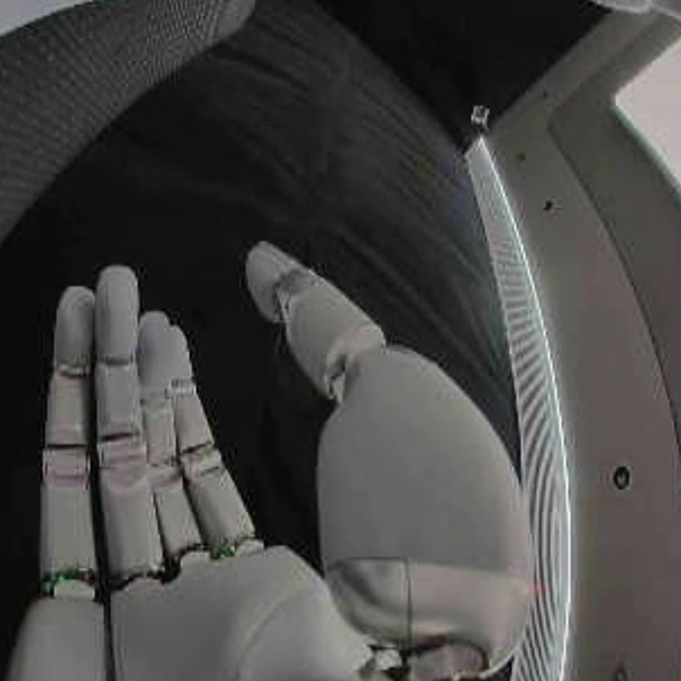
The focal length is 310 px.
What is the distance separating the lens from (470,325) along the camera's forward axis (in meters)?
1.48

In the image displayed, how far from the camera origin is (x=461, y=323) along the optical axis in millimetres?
1405

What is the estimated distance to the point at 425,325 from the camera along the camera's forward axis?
3.793 feet

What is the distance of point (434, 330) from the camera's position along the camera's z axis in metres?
1.20
